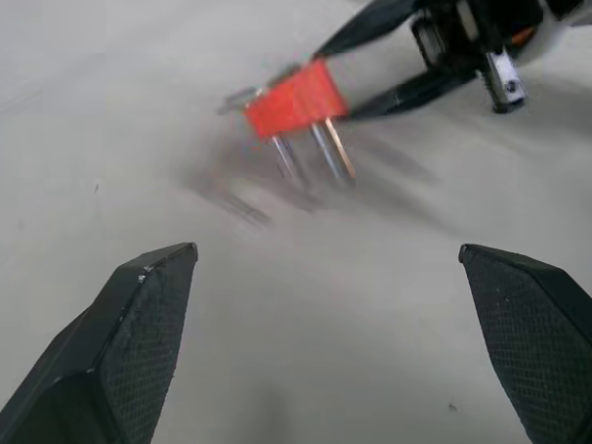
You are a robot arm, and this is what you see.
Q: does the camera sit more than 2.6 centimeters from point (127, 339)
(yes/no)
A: Yes.
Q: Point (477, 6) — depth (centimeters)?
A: 18.2 centimeters.
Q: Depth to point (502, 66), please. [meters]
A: 0.180 meters.
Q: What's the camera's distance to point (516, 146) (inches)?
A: 9.5 inches.
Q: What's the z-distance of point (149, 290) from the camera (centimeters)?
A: 7.2 centimeters.
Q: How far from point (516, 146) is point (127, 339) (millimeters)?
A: 254 millimeters.
